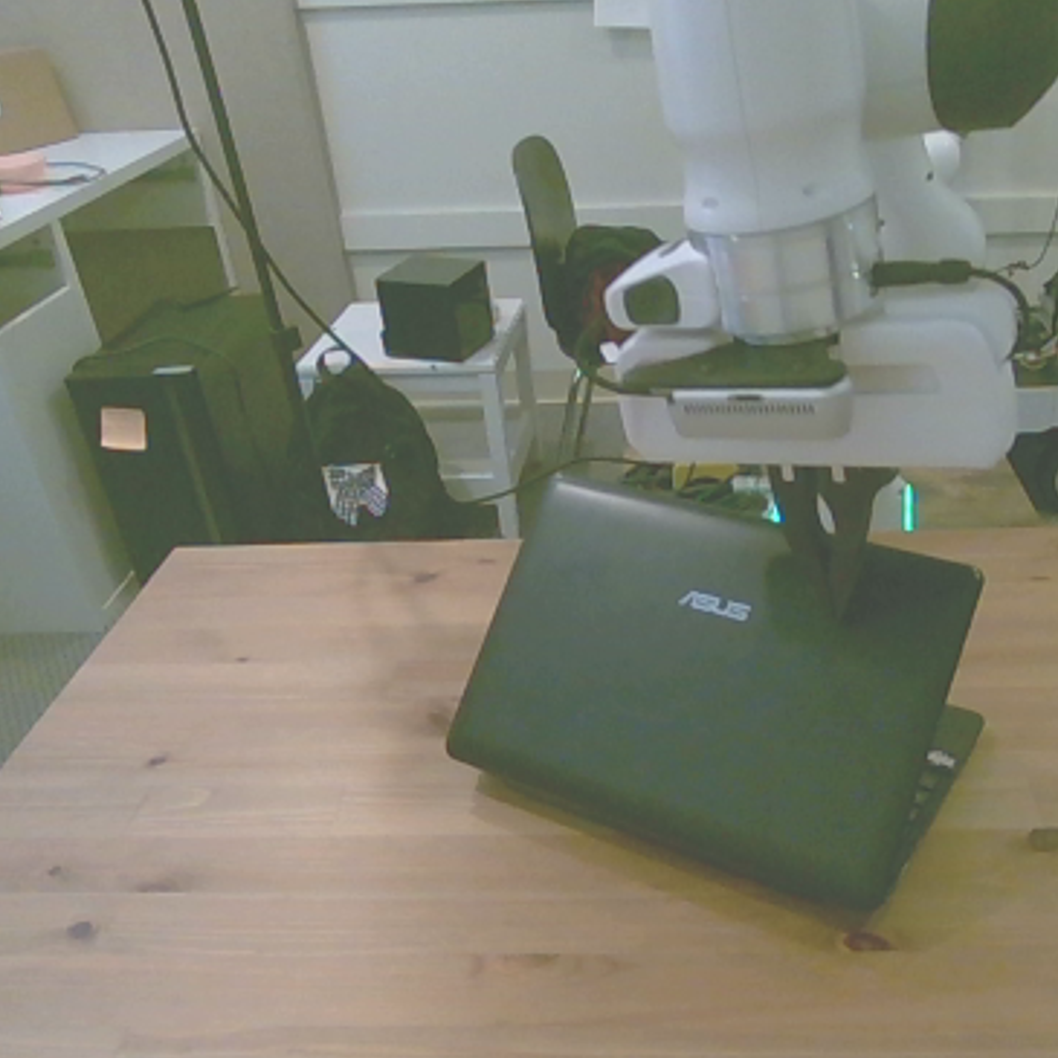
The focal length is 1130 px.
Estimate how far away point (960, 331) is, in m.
0.488
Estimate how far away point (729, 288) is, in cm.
49.3
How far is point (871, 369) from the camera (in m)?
0.517
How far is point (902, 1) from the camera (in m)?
0.486
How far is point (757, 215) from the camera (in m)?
0.468
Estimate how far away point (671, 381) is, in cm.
56.2
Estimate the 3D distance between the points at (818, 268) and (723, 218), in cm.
4.5
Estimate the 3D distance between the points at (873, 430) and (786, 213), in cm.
11.2
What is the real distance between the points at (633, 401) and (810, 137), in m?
0.163
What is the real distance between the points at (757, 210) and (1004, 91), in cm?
13.2
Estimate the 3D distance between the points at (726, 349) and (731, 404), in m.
0.029
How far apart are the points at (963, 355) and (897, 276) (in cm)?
4.6
